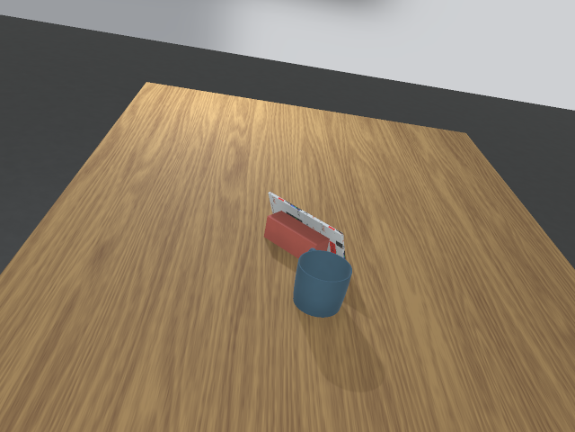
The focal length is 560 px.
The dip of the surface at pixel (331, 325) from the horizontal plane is 0°.
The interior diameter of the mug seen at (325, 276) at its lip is 83 millimeters.
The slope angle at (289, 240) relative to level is 90°.
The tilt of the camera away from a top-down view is 61°.
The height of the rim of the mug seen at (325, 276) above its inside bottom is 68 millimeters.
